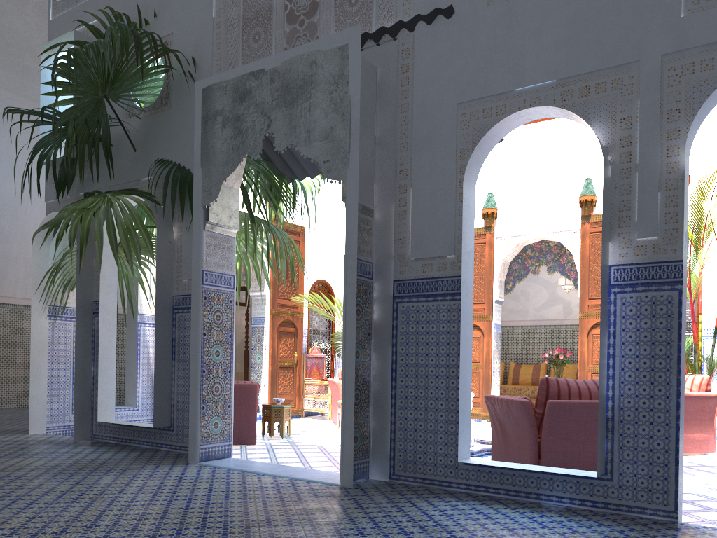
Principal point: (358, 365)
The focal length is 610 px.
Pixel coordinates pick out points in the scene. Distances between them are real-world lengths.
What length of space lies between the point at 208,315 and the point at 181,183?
1.06m

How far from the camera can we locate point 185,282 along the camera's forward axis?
4.31 meters

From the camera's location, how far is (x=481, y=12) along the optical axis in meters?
3.09

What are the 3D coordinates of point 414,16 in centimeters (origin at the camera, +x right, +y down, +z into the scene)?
(30, -186, 326)

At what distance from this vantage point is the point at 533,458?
11.6ft

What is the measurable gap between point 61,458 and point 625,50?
3.87 metres

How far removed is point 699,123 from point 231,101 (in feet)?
8.26

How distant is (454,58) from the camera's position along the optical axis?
10.4ft

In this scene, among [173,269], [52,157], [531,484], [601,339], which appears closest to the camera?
[601,339]

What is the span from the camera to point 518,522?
2.53 metres

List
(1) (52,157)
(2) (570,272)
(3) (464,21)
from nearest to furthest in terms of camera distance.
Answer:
(3) (464,21)
(1) (52,157)
(2) (570,272)

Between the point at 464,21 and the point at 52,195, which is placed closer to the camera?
the point at 464,21

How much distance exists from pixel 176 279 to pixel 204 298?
66 centimetres

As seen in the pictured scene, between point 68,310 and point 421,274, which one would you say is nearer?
point 421,274

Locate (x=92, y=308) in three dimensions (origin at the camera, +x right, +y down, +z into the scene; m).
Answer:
(-2.13, -0.46, 4.91)

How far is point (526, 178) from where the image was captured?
7671 millimetres

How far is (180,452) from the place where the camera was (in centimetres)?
431

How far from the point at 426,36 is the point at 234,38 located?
4.87ft

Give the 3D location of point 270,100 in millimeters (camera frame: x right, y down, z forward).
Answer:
(-502, -1515, 3502)

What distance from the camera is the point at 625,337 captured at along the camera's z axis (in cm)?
271

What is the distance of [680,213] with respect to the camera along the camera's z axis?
8.51 feet

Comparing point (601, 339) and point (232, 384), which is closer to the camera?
point (601, 339)

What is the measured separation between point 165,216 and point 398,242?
1.93 m
